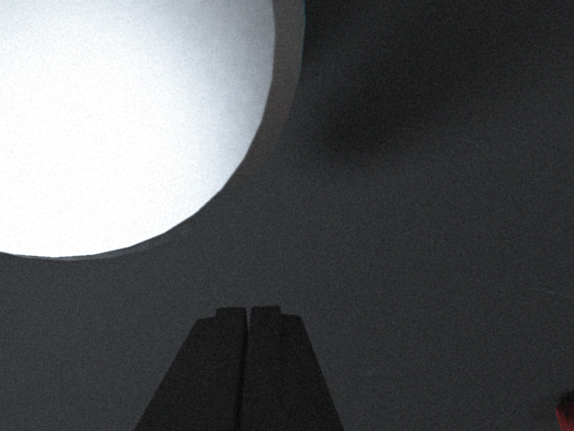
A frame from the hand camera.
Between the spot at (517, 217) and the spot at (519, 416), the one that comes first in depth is the spot at (517, 217).
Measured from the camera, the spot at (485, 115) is 11.8 cm away.
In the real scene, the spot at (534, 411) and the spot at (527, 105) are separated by 10.5 cm, point to point.
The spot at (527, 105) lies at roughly 11.7 cm from the camera.
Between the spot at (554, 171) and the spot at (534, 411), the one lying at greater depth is the spot at (534, 411).
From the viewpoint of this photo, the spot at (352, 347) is 15.7 cm away.
